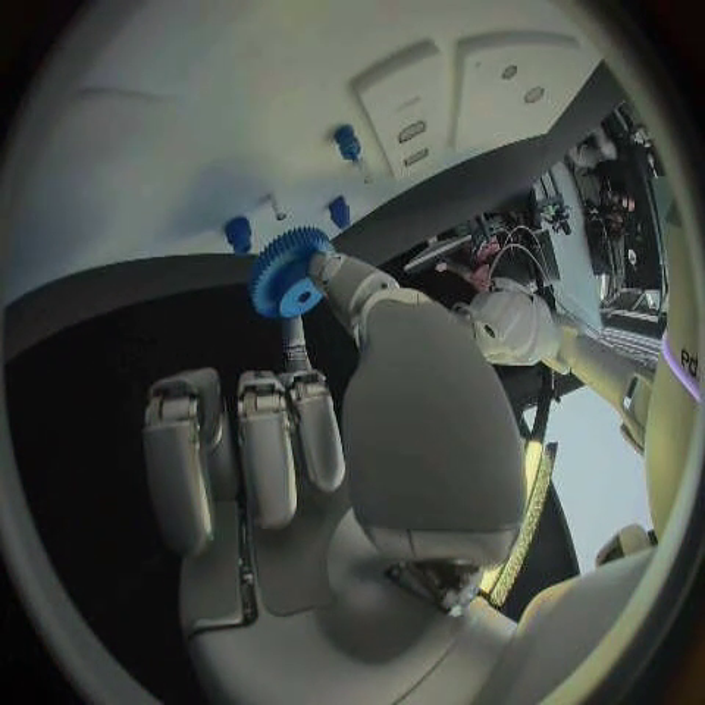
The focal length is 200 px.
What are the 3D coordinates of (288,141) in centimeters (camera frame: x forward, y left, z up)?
(9.4, 3.6, 10.6)

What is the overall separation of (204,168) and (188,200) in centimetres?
2.4

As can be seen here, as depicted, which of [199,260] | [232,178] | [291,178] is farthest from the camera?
[199,260]

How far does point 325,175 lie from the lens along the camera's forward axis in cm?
14.2

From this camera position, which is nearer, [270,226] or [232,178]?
[232,178]

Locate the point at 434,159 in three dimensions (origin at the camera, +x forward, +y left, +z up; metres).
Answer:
(0.156, -0.090, 0.160)

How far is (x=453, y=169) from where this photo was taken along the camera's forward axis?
194 millimetres

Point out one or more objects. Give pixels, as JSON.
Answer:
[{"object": "gear", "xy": [287, 273]}]

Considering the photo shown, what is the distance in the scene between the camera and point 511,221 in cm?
44.3

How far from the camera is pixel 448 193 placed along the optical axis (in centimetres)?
26.1

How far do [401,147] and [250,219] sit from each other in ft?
0.452

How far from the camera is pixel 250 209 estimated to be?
0.442 feet

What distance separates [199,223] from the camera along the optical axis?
11.3cm

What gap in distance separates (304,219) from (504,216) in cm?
65.5

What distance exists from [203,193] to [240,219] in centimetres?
4.4

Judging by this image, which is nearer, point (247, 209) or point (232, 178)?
point (232, 178)

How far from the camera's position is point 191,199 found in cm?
8.9

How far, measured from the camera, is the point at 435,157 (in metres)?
0.153
